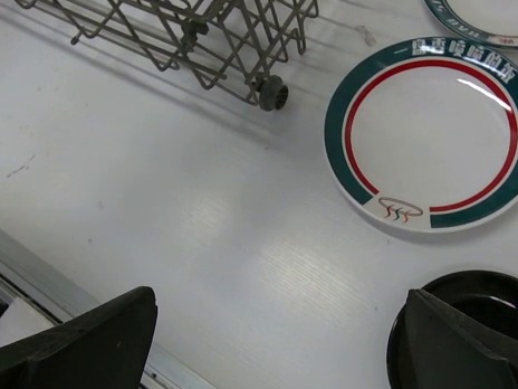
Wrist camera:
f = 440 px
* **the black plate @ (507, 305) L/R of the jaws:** Right.
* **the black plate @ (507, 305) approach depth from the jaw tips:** 11 cm.
